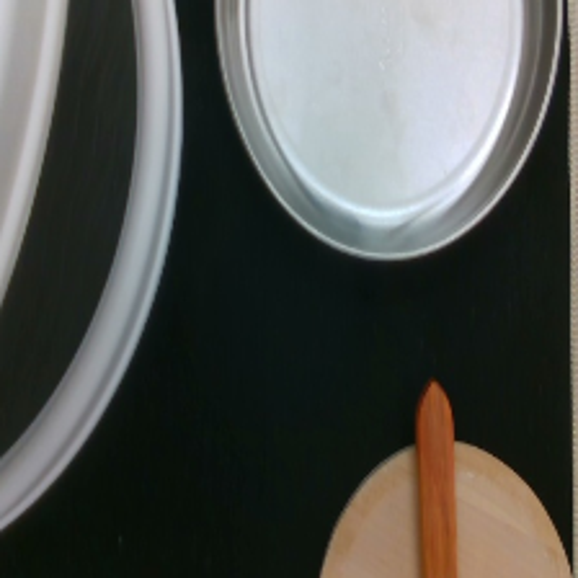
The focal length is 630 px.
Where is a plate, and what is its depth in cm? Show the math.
Location: (388, 117)
Endpoints: (238, 130), (538, 130)
Apparent size = 538 − 238 = 300 px
Real size ≈ 14.7 cm
Depth = focal length × real size ÷ apparent size = 630 × 14.7 ÷ 300 = 30.9 cm
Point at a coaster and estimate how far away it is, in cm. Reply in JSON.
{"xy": [504, 525], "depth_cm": 31.3}
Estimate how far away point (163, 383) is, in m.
0.313
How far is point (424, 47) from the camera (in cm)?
31.8
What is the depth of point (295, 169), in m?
0.315
